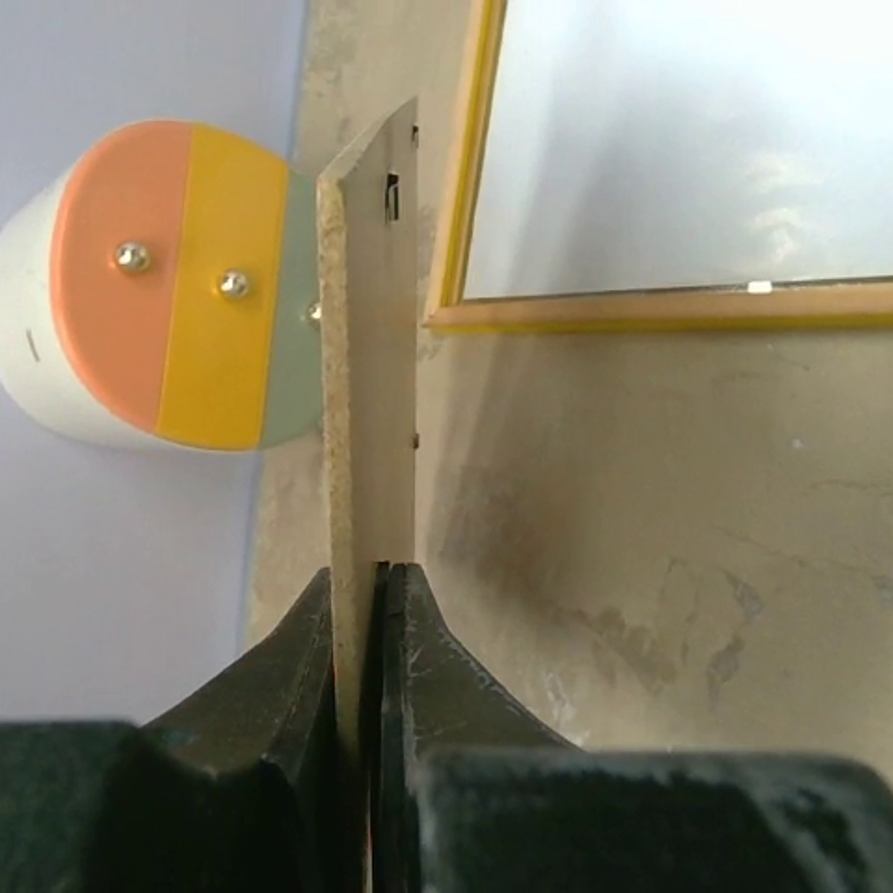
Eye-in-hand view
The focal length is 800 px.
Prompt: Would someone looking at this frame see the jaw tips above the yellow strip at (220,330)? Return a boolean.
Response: false

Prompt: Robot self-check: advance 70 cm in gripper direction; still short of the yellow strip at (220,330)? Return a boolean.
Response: false

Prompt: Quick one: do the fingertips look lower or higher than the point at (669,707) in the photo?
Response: higher

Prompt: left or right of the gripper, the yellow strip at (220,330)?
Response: left

